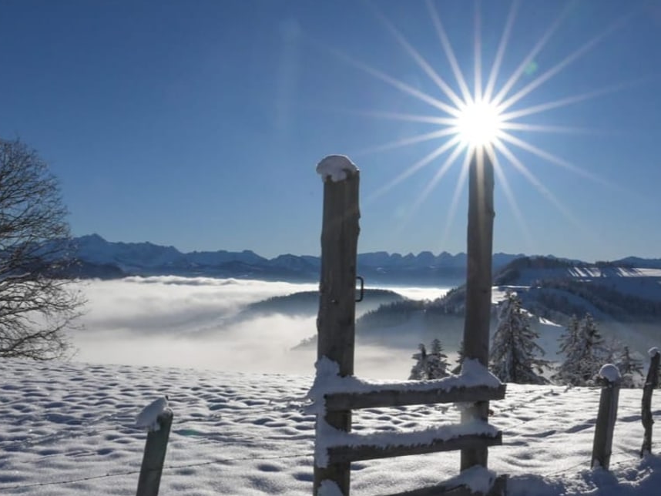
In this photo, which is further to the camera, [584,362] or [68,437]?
[584,362]

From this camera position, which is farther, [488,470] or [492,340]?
[492,340]

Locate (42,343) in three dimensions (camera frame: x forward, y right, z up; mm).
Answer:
(19955, -11003, -3715)

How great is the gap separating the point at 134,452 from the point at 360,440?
14.0 feet

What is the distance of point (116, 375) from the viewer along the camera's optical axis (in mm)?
13244

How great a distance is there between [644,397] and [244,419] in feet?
20.0

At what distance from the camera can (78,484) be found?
18.5 feet

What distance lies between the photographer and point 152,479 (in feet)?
11.5

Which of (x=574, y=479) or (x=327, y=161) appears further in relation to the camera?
(x=574, y=479)

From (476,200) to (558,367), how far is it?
1416 inches

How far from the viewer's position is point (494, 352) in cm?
3086

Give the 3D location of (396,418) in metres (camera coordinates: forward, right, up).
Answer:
(9.47, 1.22, -3.16)

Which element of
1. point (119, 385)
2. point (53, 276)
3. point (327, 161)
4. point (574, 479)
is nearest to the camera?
point (327, 161)

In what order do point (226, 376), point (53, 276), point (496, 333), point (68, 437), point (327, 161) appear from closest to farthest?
point (327, 161)
point (68, 437)
point (226, 376)
point (53, 276)
point (496, 333)

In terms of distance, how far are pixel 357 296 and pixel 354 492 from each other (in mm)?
2623

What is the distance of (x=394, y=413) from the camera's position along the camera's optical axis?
10037mm

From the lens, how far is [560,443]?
25.0ft

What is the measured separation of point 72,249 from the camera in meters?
20.1

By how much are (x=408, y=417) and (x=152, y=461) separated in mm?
6885

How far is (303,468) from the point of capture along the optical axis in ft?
20.8

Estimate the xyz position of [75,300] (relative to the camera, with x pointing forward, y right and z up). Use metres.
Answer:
(19.54, -9.49, -2.01)

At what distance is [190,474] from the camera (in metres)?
6.09

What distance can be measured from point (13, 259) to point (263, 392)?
12.8 meters
